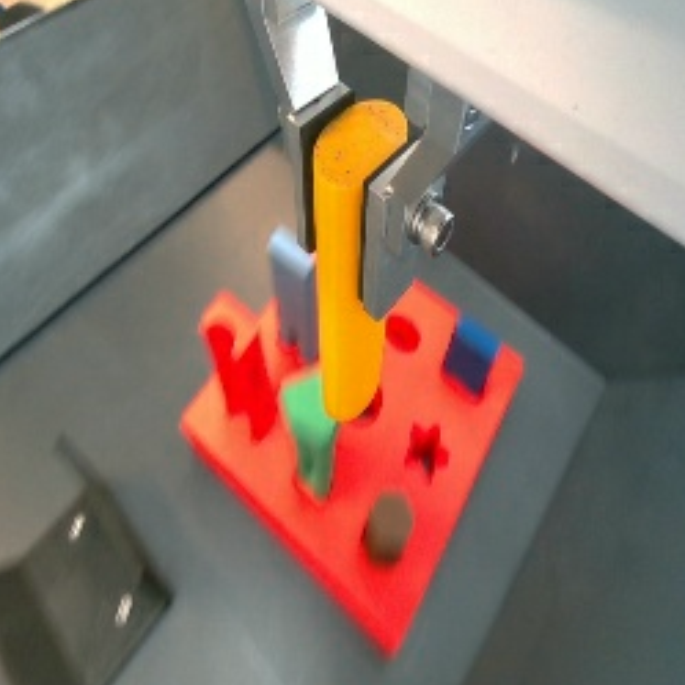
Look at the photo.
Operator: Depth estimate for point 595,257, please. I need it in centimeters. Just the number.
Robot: 42.6
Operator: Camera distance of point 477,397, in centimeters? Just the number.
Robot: 39.4
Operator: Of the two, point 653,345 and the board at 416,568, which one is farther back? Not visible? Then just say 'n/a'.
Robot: point 653,345
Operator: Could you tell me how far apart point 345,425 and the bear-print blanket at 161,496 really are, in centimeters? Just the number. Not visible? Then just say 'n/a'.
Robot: n/a
